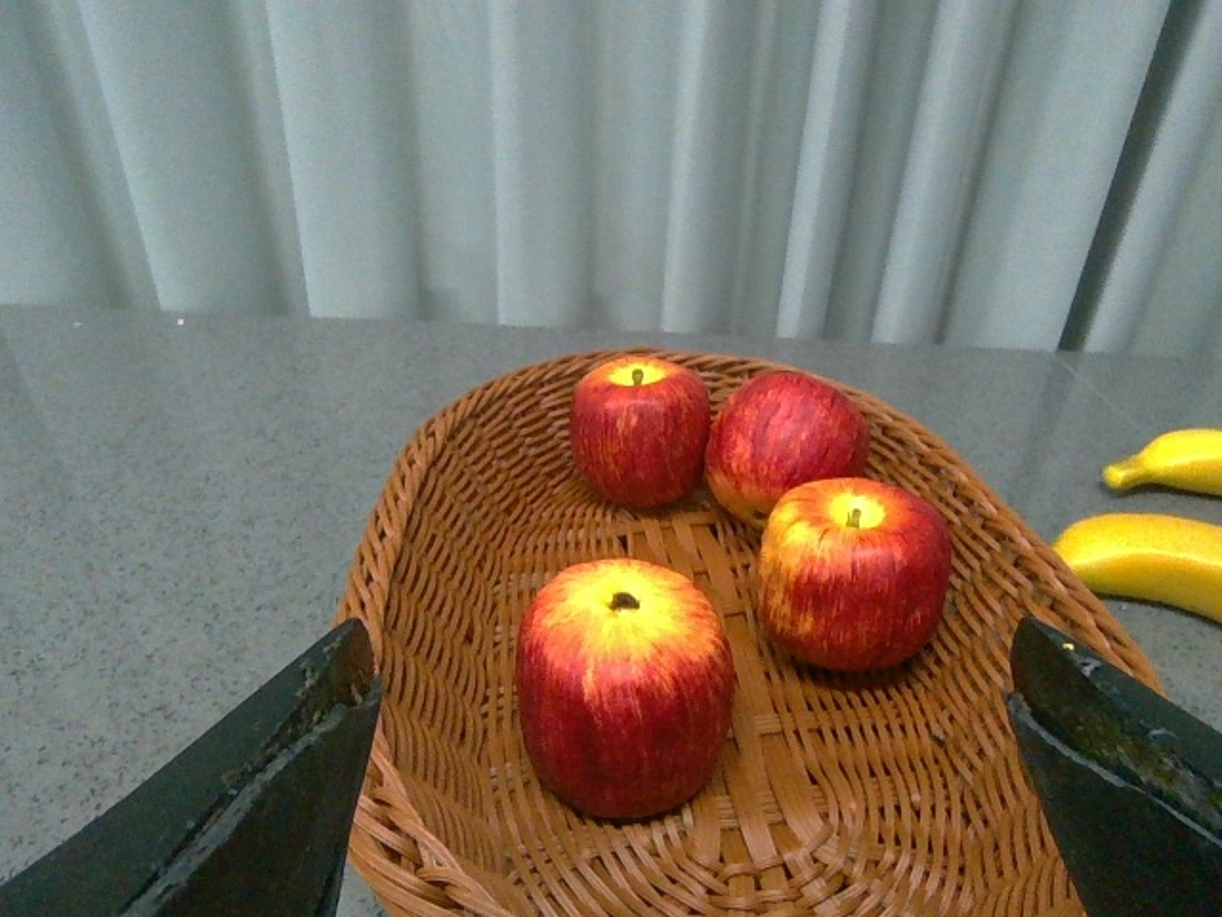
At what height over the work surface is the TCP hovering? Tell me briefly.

The tips are 15.4 centimeters up.

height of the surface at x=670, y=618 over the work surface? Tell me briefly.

It's 7.4 centimeters up.

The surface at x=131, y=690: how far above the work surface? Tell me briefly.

Its height is 0.0 centimeters.

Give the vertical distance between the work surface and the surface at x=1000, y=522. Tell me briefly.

It's 6.8 centimeters up.

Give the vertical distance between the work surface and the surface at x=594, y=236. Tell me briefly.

It's 7.1 centimeters up.

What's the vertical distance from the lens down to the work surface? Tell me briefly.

It's 22.3 centimeters up.

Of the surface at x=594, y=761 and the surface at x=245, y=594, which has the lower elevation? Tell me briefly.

It's the surface at x=245, y=594.

